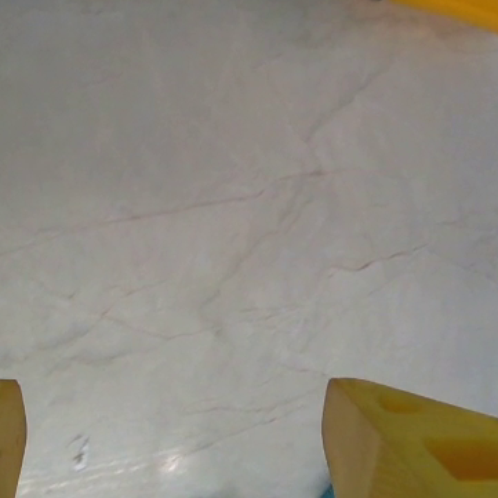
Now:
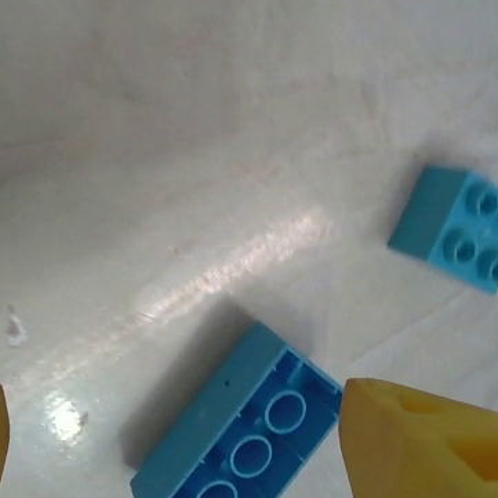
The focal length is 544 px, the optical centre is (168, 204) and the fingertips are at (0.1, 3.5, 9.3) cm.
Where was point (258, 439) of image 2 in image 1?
out of view
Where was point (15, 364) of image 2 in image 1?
[66, 486]
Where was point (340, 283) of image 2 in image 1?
out of view
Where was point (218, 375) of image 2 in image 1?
out of view
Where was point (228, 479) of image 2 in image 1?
out of view
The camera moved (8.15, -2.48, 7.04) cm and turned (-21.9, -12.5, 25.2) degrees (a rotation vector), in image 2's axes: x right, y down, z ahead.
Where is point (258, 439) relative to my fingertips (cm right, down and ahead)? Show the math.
In image 1: out of view, so can't triangulate
Depth ≈ 15.4 cm
Right of the camera = (x − centre x) × depth / focal length = (258 − 168) × 15.4 / 544 = 2.5 cm
Down from the camera = (y − centre y) × depth / focal length = (439 − 204) × 15.4 / 544 = 6.7 cm
Offset = (right, down, depth) − fingertips = (2.5, 6.7, 15.4) − (0.1, 3.5, 9.3) = (2.4, 3.2, 6.1) cm
Would the fingertips close on that exact spot? no
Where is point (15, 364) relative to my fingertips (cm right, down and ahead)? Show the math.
In image 1: (66, 486)
Lens distortion: small
Without the rotation = (66, 486) rotated by (21.9, 12.5, -25.2) degrees = (261, 252)
Disparity in x = 261 − 15 = 246 px
Pixels from centre = 261 − 168 = 93 px
Depth = (focal length × move right − pixels from centre × move ahead) / disparity = (544 × 8.15 − 93 × 7.04) / 246 = (4433.6 − 654.72) / 246 = 3778.88 / 246 = 15.4 cm
Right of the camera = (x − centre x) × depth / focal length = (15 − 168) × 15.4 / 544 = -4.3 cm
Down from the camera = (y − centre y) × depth / focal length = (364 − 204) × 15.4 / 544 = 4.5 cm
Offset = (right, down, depth) − fingertips = (-4.3, 4.5, 15.4) − (0.1, 3.5, 9.3) = (-4.4, 1.0, 6.1) cm
Would the fingertips close on that exact spot? no
